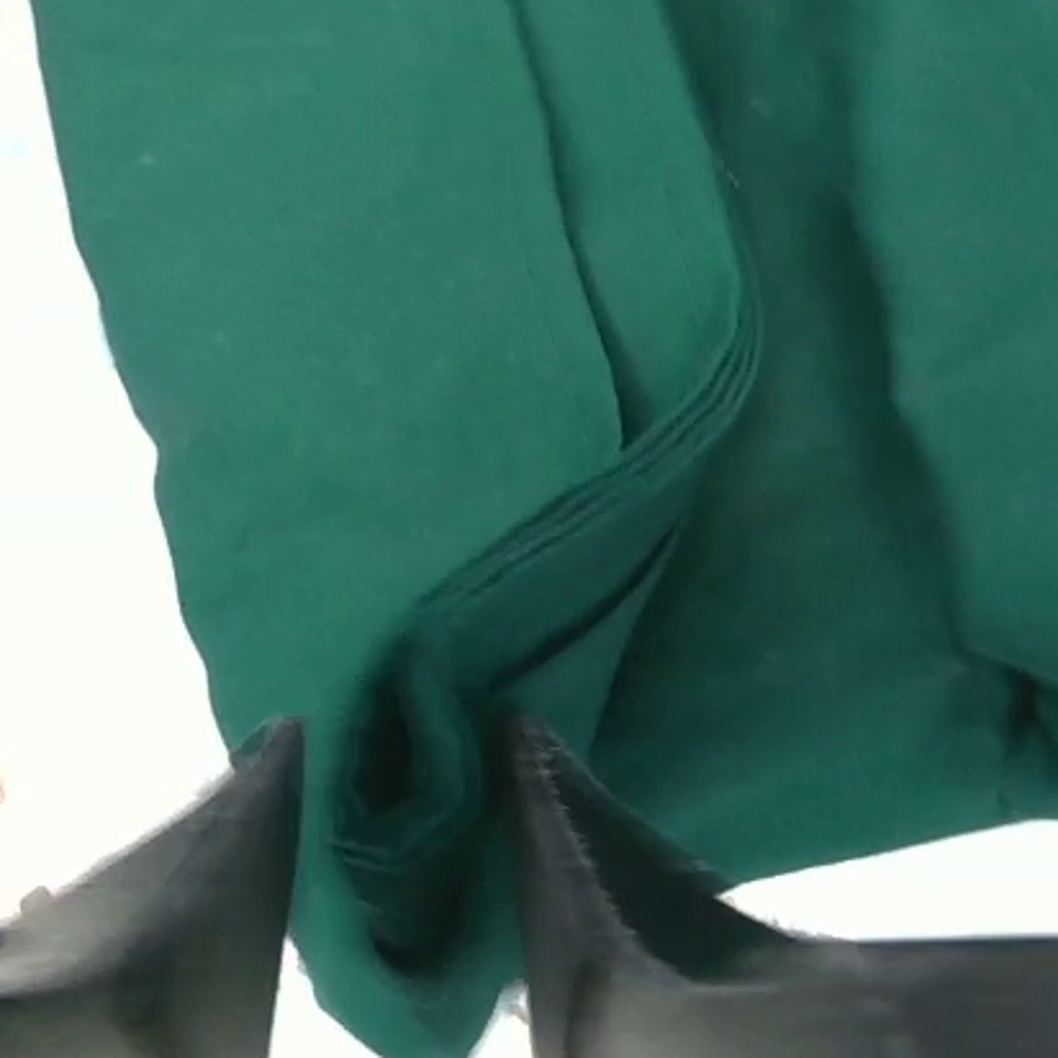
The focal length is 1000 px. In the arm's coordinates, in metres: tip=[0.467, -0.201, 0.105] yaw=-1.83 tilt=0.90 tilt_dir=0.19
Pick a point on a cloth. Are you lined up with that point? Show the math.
Cloth: pixel (432, 209)
Spot straight below the gripper: (435, 720)
Error right in the picture ≈ -0.010 m
Error up in the picture ≈ 0.084 m
Picture right, in the arm's axes = (cos(yaw), sin(yaw)) = (cos(-1.83), sin(-1.83)) = (-0.256, -0.967)
Picture up, in the arm's axes = (-sin(yaw), cos(yaw)) = (0.967, -0.256)
Move = error right × picture right + error up × picture up = -0.010 × (-0.256, -0.967) + 0.084 × (0.967, -0.256) = (0.084, -0.012) m
Goal = tip + move = (0.467, -0.201) + (0.084, -0.012) = (0.551, -0.213) m
Length of the move = √(0.084² + (-0.012)²) = 0.085 m
Lined up (within 0.02 m)? 0.085 ≥ 0.02, so no
